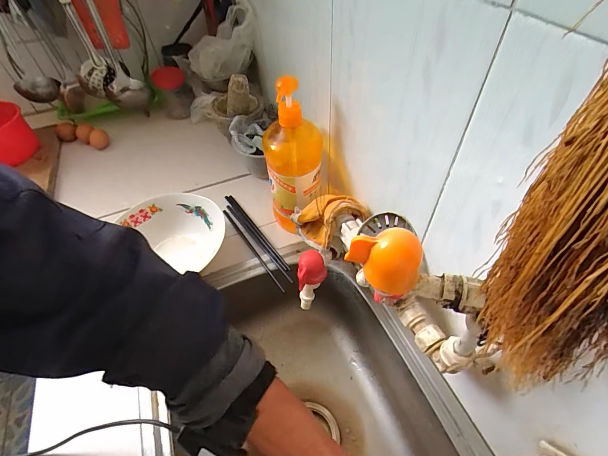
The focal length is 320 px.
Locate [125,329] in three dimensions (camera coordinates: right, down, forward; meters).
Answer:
(-0.147, 0.084, 0.269)

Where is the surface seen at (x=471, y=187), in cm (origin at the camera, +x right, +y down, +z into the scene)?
(14.8, -3.5, 27.8)

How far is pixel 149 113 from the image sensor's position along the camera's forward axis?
0.886 m

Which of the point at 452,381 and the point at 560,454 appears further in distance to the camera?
the point at 452,381

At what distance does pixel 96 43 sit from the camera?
73.7 centimetres

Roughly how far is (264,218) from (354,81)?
11.76 inches

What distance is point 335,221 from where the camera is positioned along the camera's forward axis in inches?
18.33

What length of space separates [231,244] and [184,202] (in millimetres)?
117

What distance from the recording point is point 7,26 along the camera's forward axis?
27.74 inches

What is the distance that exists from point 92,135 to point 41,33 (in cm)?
21.9

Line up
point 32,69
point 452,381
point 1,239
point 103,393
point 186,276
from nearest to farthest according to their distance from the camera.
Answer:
point 1,239 → point 186,276 → point 452,381 → point 103,393 → point 32,69

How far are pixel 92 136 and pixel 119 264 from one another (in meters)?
0.697

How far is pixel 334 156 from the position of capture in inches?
22.06

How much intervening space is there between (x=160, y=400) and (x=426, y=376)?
0.361m

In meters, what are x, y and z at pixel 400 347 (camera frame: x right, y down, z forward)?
(0.141, 0.175, 0.464)

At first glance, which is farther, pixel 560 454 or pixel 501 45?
pixel 560 454

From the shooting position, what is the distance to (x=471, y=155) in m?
0.259

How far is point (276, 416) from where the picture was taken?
0.303 meters

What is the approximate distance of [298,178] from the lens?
0.509 meters

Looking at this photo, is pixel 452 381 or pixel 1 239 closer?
pixel 1 239

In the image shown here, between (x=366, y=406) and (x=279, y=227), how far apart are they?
13.89 inches

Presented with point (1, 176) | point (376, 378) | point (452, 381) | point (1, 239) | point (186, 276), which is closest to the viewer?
point (1, 239)

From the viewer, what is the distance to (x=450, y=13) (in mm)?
239
